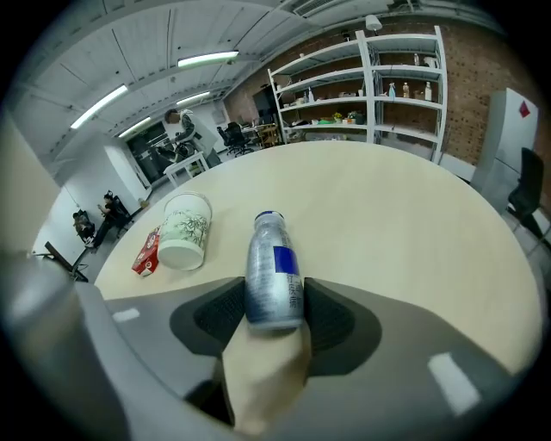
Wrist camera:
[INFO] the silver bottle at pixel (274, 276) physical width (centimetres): 4.0
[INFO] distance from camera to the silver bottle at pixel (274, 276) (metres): 0.088
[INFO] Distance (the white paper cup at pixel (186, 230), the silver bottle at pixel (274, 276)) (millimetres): 121
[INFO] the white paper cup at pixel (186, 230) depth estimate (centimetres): 13.9
